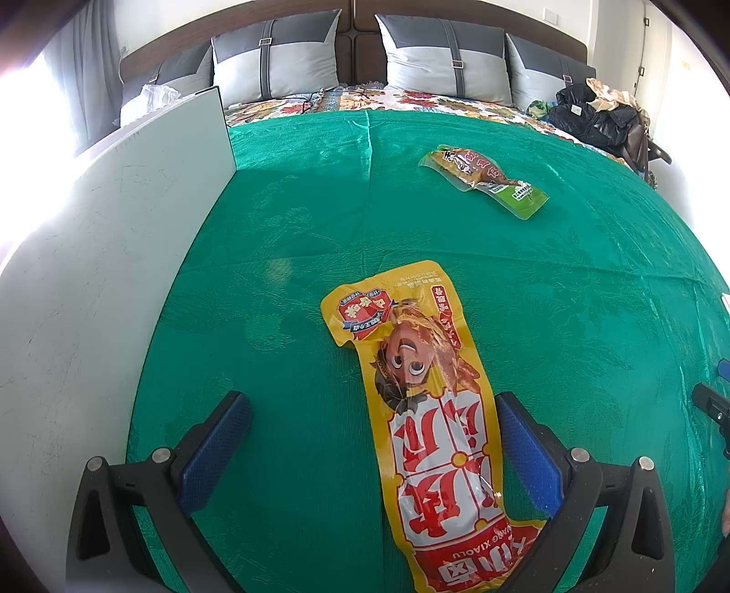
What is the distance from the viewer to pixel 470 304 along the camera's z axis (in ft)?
0.467

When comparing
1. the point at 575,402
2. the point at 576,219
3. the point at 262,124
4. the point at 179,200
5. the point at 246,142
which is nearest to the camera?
the point at 575,402

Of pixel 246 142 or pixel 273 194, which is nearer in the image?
pixel 273 194

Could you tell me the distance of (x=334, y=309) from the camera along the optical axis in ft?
0.432

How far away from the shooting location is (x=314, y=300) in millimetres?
144

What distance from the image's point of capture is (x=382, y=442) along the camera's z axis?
8.9 centimetres

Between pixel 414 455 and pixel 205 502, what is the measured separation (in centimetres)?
7.1

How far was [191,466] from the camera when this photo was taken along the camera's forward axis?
6.0 centimetres

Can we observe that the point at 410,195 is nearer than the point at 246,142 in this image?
Yes

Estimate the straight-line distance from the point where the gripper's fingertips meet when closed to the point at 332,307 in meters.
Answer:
0.041

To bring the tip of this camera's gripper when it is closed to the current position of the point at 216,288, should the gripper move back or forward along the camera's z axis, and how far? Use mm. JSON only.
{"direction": "forward", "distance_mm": 19}

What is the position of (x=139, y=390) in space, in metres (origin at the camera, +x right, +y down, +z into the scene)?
(-0.125, 0.042, 0.109)

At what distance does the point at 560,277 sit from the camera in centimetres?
15.6

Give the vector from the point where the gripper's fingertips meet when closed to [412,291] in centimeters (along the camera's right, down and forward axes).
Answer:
(2.0, -4.5, 0.0)

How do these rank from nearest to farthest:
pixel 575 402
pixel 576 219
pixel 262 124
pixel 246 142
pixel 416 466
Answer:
pixel 416 466
pixel 575 402
pixel 576 219
pixel 246 142
pixel 262 124

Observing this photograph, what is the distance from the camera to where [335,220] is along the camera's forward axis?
0.607 ft

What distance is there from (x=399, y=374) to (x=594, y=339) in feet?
0.419

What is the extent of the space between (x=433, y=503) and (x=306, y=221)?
18.0 centimetres

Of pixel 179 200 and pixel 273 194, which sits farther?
pixel 273 194

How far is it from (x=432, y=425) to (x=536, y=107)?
4.316ft

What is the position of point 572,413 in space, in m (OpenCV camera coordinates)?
(0.099, 0.049, 0.104)

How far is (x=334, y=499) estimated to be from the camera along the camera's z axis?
0.291 feet

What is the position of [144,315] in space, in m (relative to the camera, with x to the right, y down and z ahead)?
(-0.128, 0.001, 0.121)

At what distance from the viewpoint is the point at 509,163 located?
0.262 metres

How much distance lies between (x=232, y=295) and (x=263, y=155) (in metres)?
0.213

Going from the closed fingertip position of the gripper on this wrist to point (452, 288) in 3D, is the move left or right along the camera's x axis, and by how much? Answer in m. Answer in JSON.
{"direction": "right", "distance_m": 0.040}

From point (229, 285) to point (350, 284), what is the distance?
0.074 meters
